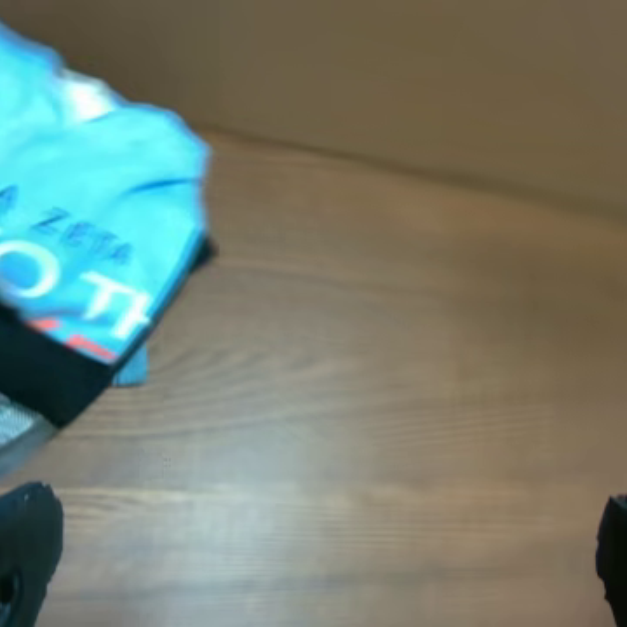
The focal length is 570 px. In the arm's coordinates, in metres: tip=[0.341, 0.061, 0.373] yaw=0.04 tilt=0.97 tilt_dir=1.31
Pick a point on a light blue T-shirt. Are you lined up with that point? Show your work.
Light blue T-shirt: pixel (23, 175)
Where the gripper would land if lowered straight down: (121, 568)
Error right in the image ≈ -0.104 m
Error up in the image ≈ 0.210 m
Image right, in the arm's axes = (cos(yaw), sin(yaw)) = (cos(0.04), sin(0.04)) = (0.999, 0.040)
Image up, in the arm's axes = (-sin(yaw), cos(yaw)) = (-0.040, 0.999)
Move = error right * image right + error up * image up = -0.104 * (0.999, 0.040) + 0.210 * (-0.040, 0.999) = (-0.112, 0.206) m
Goal = tip + move = (0.341, 0.061) + (-0.112, 0.206) = (0.229, 0.267) m
Length of the move = sqrt((-0.112)^2 + 0.206^2) = 0.234 m
Lined up (within 0.02 m)? 0.234 >= 0.02, so no
